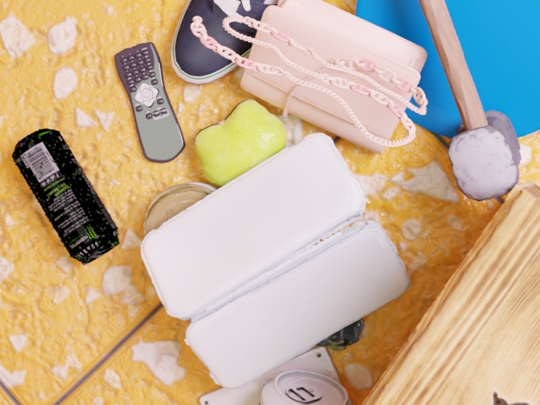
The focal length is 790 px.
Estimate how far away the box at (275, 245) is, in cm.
72.0
